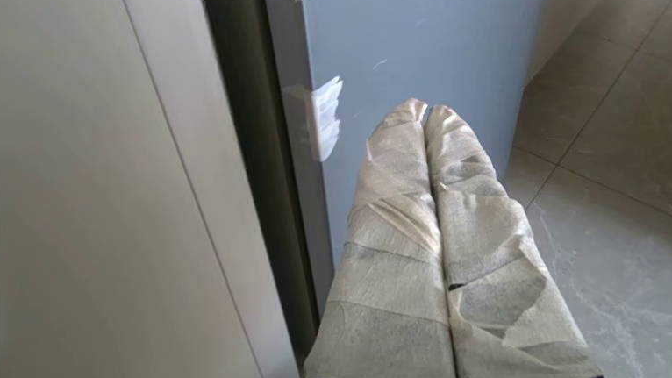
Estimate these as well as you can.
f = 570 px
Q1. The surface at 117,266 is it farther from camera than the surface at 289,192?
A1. No

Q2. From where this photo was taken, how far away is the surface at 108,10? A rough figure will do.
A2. Somewhere near 16 inches.

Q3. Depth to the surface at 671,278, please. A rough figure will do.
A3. Close to 45 inches.

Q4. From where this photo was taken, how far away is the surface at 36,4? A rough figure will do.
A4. Approximately 14 inches.

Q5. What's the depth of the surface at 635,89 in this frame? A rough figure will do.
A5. 60 inches or so.

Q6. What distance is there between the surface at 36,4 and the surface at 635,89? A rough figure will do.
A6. Approximately 61 inches.

